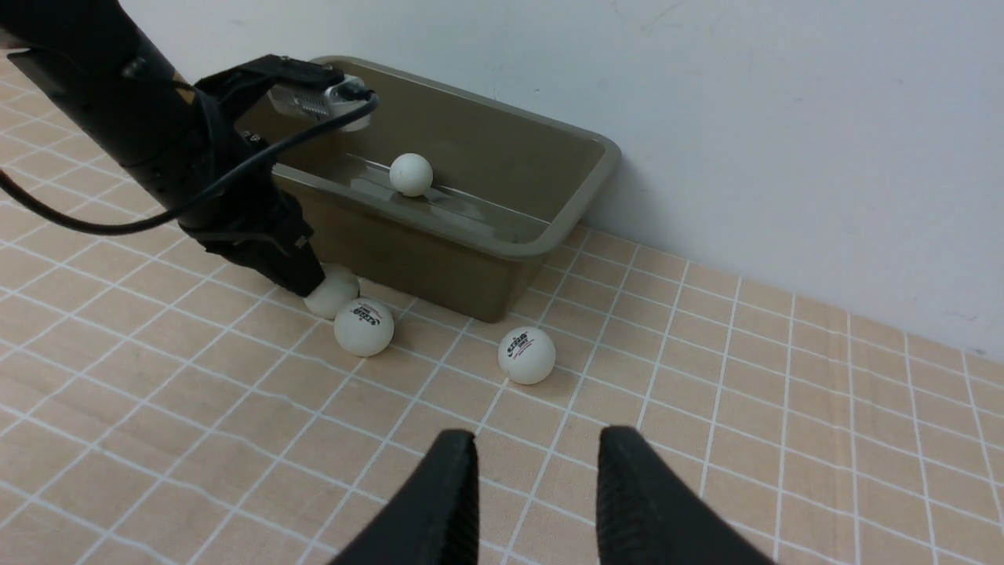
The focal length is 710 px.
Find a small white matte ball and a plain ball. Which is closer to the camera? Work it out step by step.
Small white matte ball: pixel (364, 320), depth ≈ 47.3 cm
Plain ball: pixel (409, 167), depth ≈ 65.0 cm
Depths: 47.3 < 65.0
Answer: small white matte ball
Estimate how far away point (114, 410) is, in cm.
42.8
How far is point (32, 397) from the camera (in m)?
0.43
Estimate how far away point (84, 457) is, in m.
0.40
